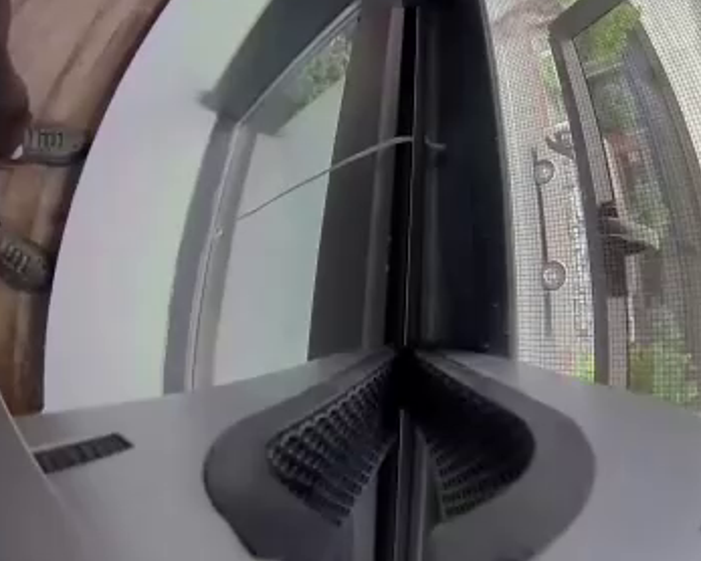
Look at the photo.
Query: distance camera the spot at pixel [184, 158]
Measure in millimeters.
Result: approximately 801 millimetres
Query: Where along the depth axis is the spot at pixel [409, 340], counting from the camera (millimeters)?
Result: approximately 128 millimetres
Query: In this photo, does the spot at pixel [225, 331] lie less than 400 millimetres from the point the shot was taken from?
Result: no
Query: how far the spot at pixel [196, 289] from the spot at pixel [225, 331]
Measure in millimeters.
Result: approximately 155 millimetres
Query: What distance separates the spot at pixel [196, 289] from the camera (millimeters)?
Result: approximately 865 millimetres
